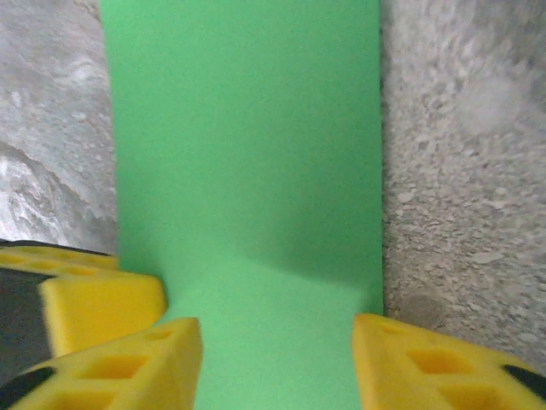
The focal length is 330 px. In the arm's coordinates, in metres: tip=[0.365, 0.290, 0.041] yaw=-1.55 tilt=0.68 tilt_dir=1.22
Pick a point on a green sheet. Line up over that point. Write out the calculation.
Green sheet: pixel (247, 117)
Spot straight below the gripper: (306, 309)
Offset right in the image ~ -0.019 m
Offset up in the image ~ 0.059 m
Image right, in the arm's axes = (cos(yaw), sin(yaw)) = (cos(-1.55), sin(-1.55)) = (0.021, -1.000)
Image up, in the arm's axes = (-sin(yaw), cos(yaw)) = (1.000, 0.021)
Move = offset right * image right + offset up * image up = -0.019 * (0.021, -1.000) + 0.059 * (1.000, 0.021) = (0.059, 0.020) m
Target = tip + move = (0.365, 0.290) + (0.059, 0.020) = (0.424, 0.310) m
Length of the move = sqrt(0.059**2 + 0.020**2) = 0.062 m
Lined up to begin with (within 0.02 m)? 0.062 >= 0.02, so no
